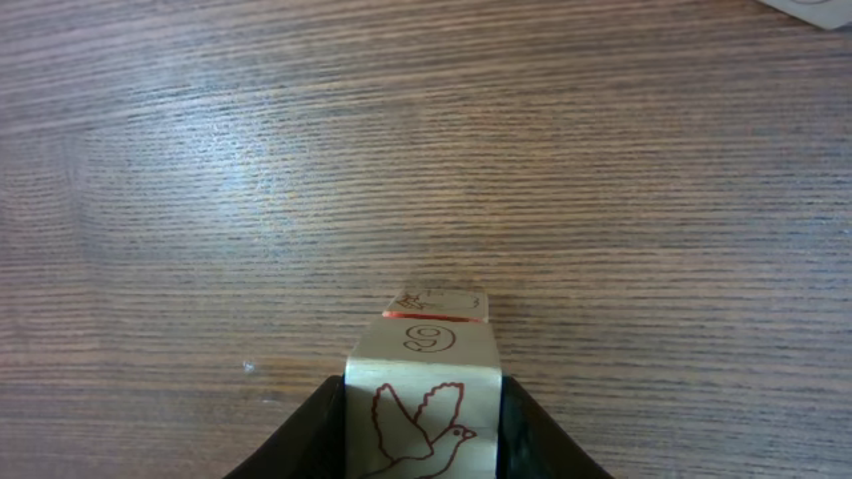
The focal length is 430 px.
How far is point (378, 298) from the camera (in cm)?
15.2
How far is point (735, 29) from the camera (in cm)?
12.6
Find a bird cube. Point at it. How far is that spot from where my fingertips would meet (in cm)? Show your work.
Where the fingertips would meet: pixel (421, 396), depth: about 9.5 cm
Bird cube: pixel (424, 377), depth: about 8.3 cm
Ahead = object depth - fingertip depth = 8.3 - 9.5 = -1.2 cm
Right of the fingertips: about 0.1 cm
Down from the fingertips: about -0.8 cm
Distance = sqrt(ahead^2 + right^2 + down^2) = sqrt((-1.2)^2 + 0.1^2 + (-0.8)^2) = 1.4 cm
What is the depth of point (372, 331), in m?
0.10
